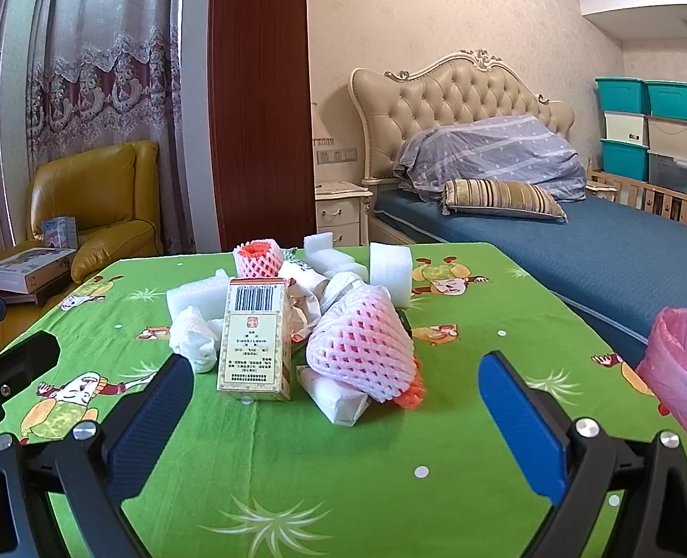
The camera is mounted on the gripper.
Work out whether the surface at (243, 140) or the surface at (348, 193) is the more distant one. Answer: the surface at (348, 193)
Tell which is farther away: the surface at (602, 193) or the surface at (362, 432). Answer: the surface at (602, 193)
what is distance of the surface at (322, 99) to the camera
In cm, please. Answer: 191.1 centimetres
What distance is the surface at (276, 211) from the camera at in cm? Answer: 90.7 centimetres
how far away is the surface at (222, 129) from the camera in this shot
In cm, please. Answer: 78.7 centimetres
